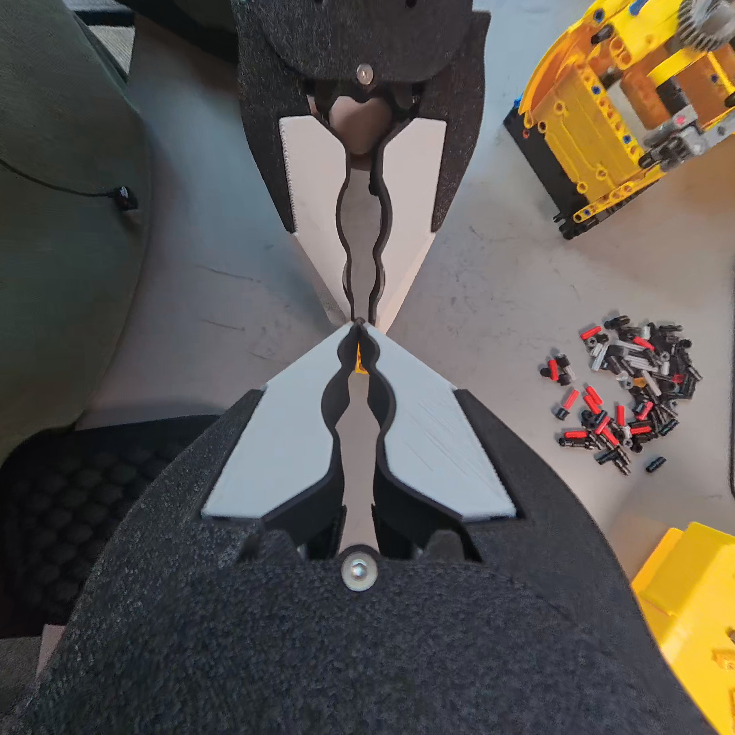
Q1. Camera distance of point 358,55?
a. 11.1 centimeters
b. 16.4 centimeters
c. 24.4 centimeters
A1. a

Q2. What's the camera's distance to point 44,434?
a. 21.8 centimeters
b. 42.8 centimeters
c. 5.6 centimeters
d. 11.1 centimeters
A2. a

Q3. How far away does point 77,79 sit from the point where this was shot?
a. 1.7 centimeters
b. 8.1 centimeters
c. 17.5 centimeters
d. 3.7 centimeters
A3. c

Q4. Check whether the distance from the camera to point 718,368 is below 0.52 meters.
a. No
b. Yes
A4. b

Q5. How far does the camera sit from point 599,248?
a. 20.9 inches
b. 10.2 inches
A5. b

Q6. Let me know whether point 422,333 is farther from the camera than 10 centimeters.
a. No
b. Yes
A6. b

